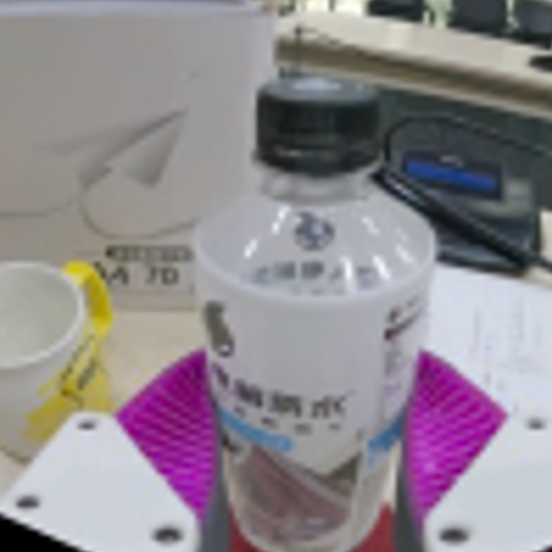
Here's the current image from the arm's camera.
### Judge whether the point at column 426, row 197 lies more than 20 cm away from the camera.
Yes.

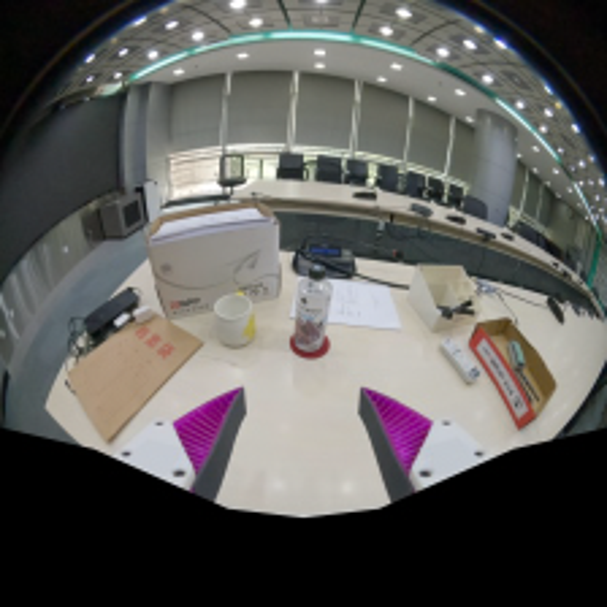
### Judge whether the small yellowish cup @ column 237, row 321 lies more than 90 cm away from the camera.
No.

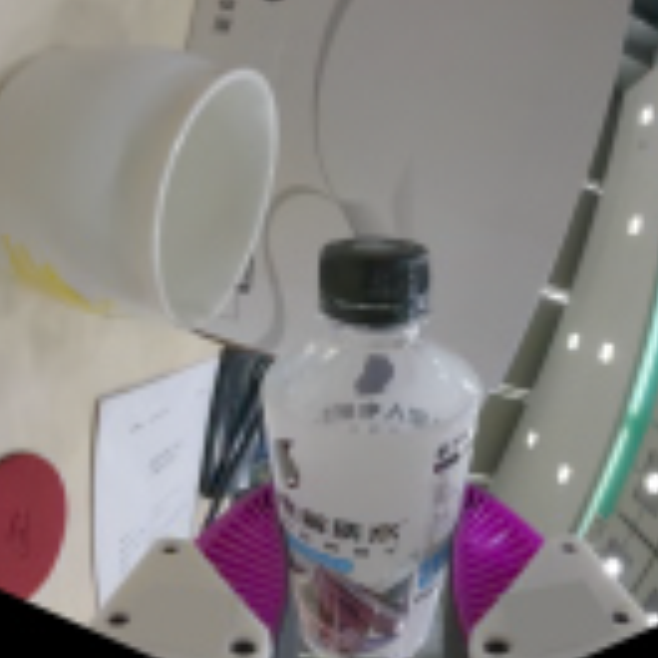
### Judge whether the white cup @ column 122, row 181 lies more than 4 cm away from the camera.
Yes.

